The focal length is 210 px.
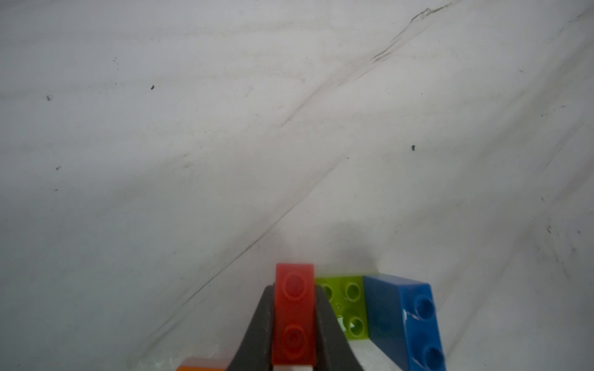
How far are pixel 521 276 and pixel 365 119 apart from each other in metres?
0.147

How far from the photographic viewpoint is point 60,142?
0.450ft

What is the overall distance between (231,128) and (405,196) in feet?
0.438

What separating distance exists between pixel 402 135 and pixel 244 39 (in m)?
0.149

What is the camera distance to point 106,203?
130 millimetres

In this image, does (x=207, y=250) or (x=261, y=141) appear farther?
(x=261, y=141)

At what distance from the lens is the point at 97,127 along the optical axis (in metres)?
0.142

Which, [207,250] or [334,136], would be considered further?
[334,136]

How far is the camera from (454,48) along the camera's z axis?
0.196 m

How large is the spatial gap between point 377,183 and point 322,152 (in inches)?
1.78

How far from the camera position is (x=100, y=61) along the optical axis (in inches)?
6.18

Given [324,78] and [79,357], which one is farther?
[324,78]

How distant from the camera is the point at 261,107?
15.9cm

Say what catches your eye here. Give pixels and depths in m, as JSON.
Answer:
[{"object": "blue brick", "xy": [408, 325], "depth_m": 0.090}, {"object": "red lego brick", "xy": [294, 315], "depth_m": 0.080}, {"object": "green brick", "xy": [348, 308], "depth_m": 0.120}]

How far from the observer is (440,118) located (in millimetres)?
171

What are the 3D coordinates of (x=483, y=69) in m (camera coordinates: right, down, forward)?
(0.175, -0.096, 0.192)

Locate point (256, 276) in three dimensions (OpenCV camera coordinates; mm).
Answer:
(-23, 55, 127)

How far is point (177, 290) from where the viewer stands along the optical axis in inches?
4.76
